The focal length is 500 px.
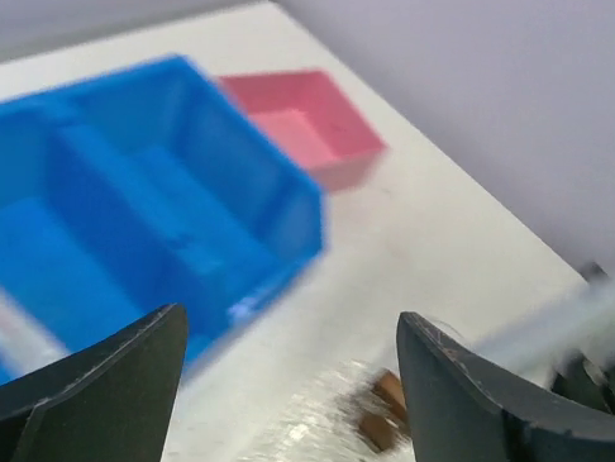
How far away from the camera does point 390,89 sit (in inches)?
33.77

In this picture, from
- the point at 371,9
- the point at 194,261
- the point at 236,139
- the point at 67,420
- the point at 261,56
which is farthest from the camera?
the point at 371,9

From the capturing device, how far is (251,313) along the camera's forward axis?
16.81 inches

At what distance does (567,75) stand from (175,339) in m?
0.730

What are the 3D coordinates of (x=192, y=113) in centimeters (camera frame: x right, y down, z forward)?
(-11.7, -11.9, 51.5)

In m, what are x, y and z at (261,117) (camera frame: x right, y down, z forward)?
(-0.061, -0.149, 0.666)

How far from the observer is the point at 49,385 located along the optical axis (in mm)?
84

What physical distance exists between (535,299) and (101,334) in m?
0.568

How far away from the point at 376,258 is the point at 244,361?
226 mm

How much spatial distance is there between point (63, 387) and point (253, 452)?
0.361 meters

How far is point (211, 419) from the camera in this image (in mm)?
410

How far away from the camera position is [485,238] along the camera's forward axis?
28.61 inches

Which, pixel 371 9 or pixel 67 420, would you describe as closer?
pixel 67 420

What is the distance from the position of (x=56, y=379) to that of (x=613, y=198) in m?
0.819

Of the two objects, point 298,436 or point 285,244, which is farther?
point 285,244

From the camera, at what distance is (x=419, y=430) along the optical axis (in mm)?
114

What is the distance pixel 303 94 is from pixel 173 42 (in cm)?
19.0

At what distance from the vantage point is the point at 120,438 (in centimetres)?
9.7

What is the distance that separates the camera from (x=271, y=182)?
48.9cm

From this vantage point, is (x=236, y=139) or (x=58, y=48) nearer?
(x=236, y=139)

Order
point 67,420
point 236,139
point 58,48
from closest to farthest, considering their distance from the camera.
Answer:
point 67,420 < point 236,139 < point 58,48

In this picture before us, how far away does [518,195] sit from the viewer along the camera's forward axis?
81.5 centimetres

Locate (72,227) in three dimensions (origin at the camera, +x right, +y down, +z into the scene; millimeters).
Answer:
(-211, -3, 445)
